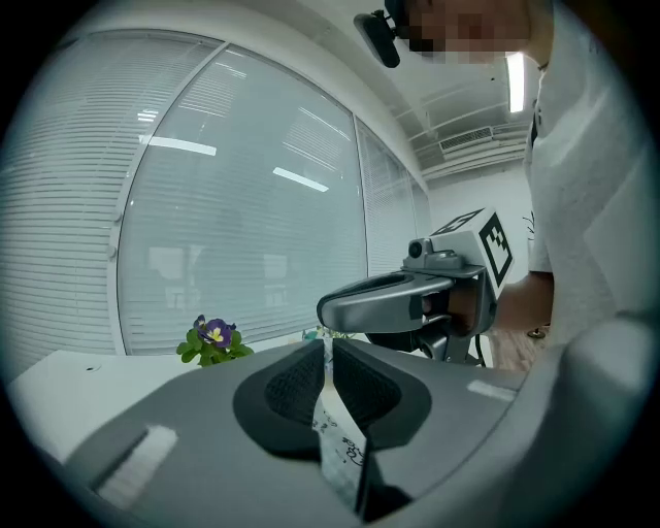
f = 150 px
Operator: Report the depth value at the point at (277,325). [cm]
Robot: 54.0 cm from the camera.
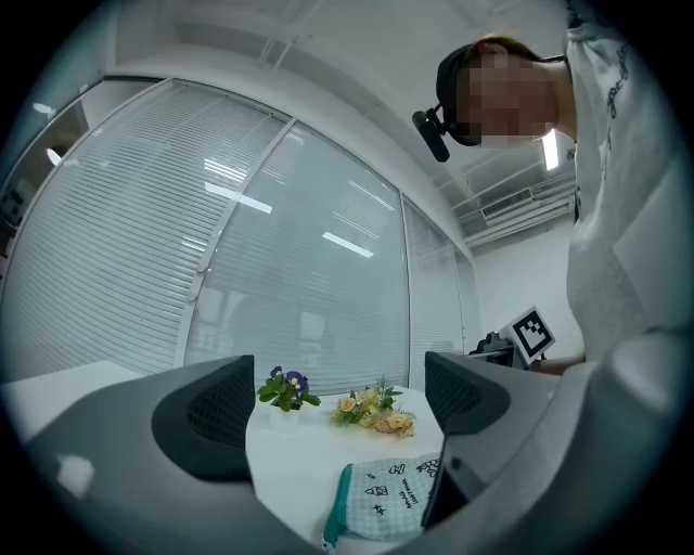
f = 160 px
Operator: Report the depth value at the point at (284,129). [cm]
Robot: 77.0 cm from the camera.
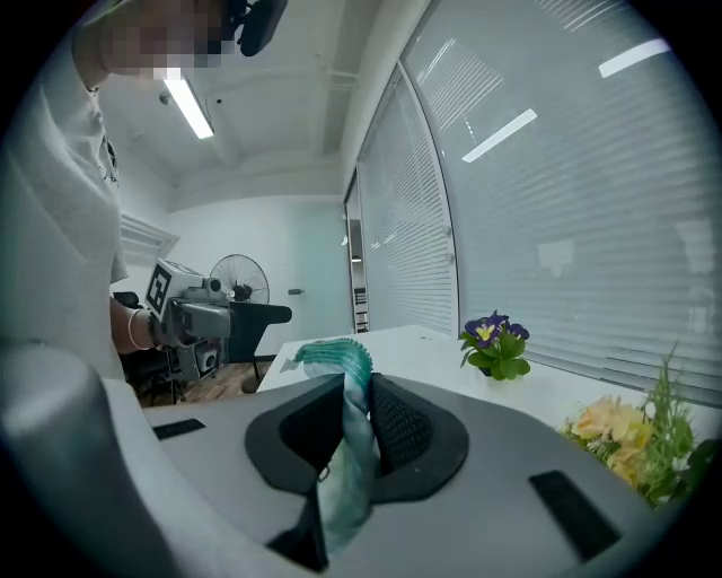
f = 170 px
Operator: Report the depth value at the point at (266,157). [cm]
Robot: 212.5 cm from the camera.
